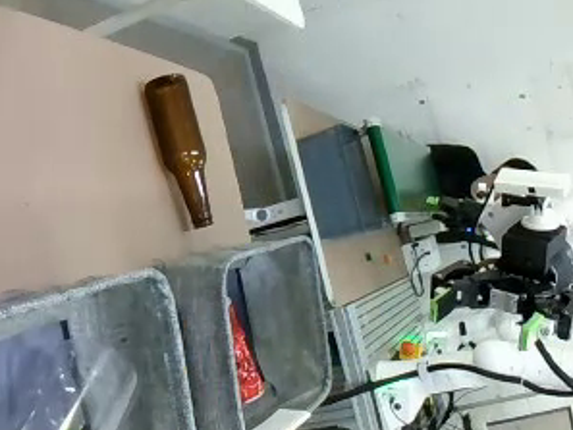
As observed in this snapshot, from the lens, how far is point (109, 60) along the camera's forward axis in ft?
2.682

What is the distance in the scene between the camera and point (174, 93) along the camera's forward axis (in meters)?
0.862

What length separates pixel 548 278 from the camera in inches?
25.86

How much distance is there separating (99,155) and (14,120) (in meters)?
0.132

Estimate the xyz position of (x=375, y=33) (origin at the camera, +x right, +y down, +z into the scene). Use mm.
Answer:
(490, -998, 3741)

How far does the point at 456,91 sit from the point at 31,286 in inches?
130.61

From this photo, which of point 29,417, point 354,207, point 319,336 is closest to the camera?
point 29,417

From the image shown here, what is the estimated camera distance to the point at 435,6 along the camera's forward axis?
3.620m

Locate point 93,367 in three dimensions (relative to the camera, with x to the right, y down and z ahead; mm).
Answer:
(-178, 139, 617)

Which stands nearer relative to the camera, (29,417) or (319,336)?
(29,417)

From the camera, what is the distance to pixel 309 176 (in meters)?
1.971

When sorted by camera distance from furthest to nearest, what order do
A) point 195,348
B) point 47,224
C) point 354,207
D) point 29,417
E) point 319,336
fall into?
point 354,207
point 319,336
point 195,348
point 47,224
point 29,417

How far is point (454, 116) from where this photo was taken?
3.646 m

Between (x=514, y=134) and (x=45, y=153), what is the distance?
3.252 m

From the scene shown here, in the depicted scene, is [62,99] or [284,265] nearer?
[62,99]

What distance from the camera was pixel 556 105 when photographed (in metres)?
3.461

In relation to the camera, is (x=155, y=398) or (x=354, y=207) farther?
(x=354, y=207)

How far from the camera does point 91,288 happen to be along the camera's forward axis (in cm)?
50.9

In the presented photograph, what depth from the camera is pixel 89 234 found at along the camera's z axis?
0.696 m

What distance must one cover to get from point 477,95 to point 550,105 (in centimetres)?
39.4

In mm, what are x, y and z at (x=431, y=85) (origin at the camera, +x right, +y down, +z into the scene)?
(776, -699, 3667)

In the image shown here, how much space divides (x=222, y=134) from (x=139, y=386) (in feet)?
1.761

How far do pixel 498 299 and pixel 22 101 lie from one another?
50.8cm
